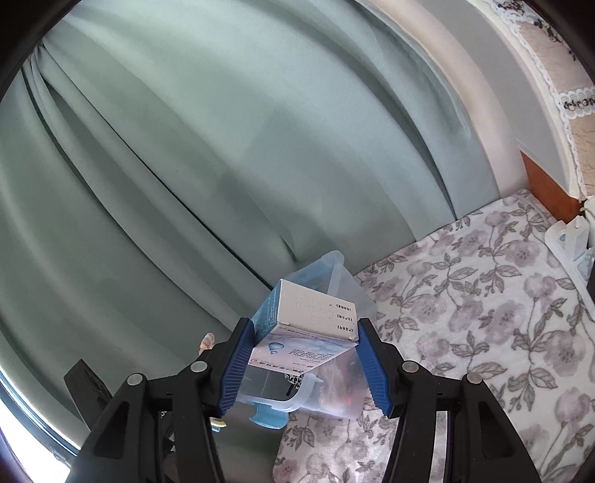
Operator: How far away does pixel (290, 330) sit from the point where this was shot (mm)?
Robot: ~100 mm
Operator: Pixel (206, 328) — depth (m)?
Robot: ~0.51 m
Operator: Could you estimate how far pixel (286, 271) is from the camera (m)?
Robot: ~0.59 m
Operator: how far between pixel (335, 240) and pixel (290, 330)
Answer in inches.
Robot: ~17 in
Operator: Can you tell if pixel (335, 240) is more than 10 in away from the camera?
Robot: yes
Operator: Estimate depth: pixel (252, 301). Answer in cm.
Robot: ~55 cm
